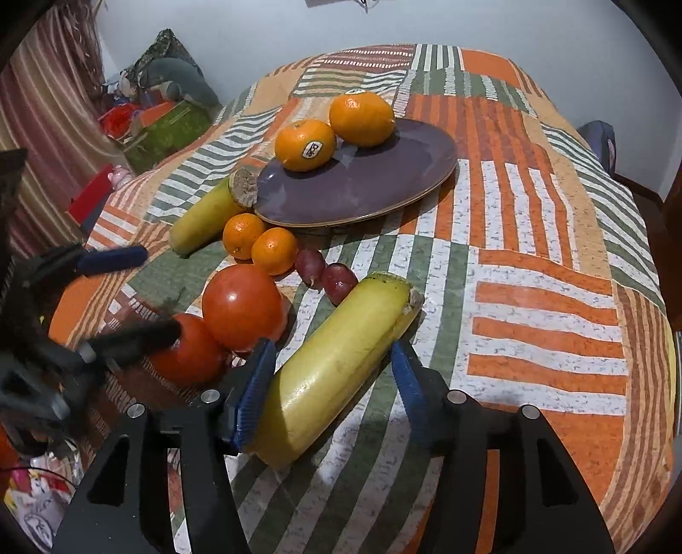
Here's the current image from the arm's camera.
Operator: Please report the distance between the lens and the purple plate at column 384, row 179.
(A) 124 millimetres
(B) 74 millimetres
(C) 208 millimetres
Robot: C
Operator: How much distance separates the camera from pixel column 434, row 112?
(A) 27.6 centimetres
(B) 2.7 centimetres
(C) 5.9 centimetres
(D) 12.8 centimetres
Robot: A
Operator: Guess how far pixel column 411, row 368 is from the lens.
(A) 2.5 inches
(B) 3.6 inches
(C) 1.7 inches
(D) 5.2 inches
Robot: B
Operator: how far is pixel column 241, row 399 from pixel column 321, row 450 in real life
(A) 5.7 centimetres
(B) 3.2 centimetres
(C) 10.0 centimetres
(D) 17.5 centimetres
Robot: A
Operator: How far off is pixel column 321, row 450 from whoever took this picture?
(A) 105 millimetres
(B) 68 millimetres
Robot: A
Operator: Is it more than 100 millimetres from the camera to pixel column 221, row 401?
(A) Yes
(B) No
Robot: B
